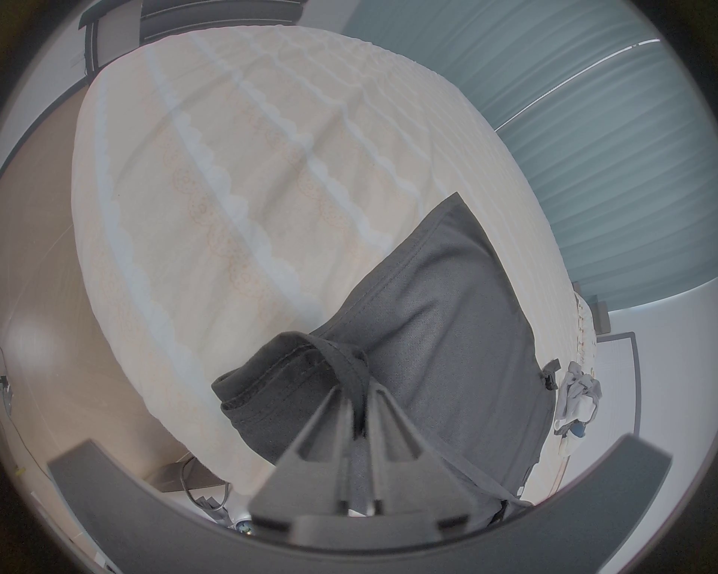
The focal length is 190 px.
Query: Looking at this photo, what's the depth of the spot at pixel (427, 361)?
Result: 0.142 m
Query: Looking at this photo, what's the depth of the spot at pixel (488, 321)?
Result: 0.199 m
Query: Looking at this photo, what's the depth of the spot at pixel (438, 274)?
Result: 0.168 m
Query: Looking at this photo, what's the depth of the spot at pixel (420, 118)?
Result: 0.259 m
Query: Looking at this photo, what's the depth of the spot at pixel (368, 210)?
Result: 0.155 m
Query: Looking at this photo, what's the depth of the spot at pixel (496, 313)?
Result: 0.210 m
